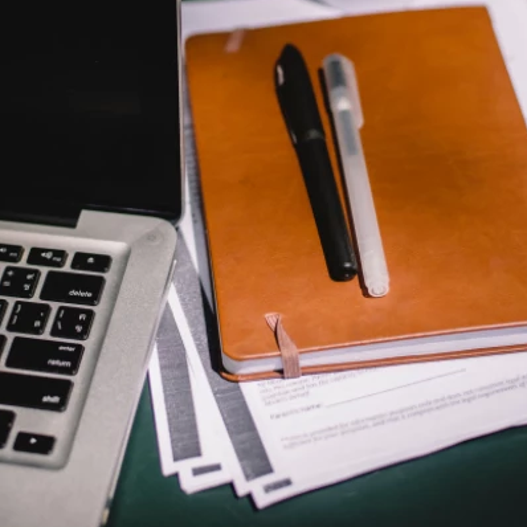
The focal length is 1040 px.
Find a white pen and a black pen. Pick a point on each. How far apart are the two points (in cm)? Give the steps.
White pen: pixel (355, 170), depth ≈ 46.2 cm
Black pen: pixel (314, 160), depth ≈ 46.2 cm
Gap in the image plane ≈ 1.9 cm
Depth gap = 46.2 - 46.2 = 0.0 cm
Total distance = √(gap in the image plane² + depth gap²) = √(1.9² + 0.0²) = 1.9 cm
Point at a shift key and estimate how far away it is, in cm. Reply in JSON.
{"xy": [21, 391], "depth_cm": 40.4}
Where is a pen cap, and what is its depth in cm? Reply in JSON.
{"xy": [297, 95], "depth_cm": 48.0}
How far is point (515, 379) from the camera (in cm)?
43.6
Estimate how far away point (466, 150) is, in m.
0.480
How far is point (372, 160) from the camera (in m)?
0.475
